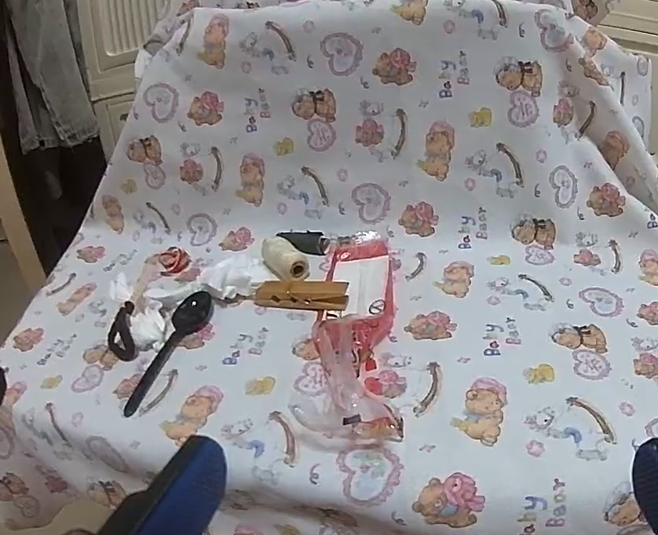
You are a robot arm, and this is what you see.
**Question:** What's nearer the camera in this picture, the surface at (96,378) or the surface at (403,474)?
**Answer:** the surface at (403,474)

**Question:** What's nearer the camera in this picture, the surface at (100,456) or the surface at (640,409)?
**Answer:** the surface at (640,409)

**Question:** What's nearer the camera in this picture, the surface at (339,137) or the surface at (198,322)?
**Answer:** the surface at (198,322)

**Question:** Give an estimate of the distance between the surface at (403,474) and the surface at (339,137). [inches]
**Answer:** around 10.7 inches

